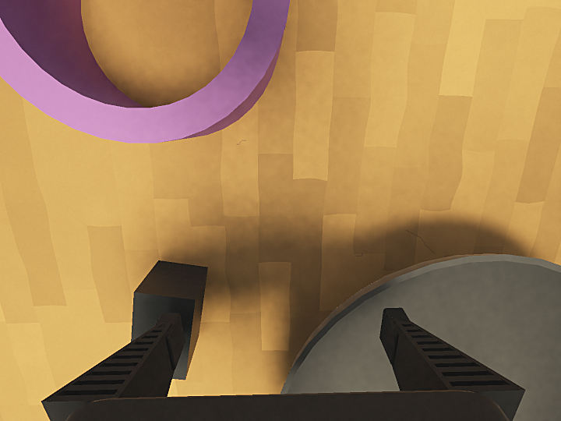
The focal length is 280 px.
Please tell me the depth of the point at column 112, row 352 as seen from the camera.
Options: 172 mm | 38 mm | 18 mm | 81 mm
172 mm
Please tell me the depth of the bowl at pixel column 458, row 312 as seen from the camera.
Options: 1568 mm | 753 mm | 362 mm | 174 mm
174 mm
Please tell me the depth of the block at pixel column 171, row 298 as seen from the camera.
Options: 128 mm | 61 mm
128 mm
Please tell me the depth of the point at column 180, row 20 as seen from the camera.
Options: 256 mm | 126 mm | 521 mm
126 mm
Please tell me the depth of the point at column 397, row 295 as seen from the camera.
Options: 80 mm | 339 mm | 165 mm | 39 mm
165 mm
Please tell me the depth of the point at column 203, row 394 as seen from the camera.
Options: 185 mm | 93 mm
185 mm
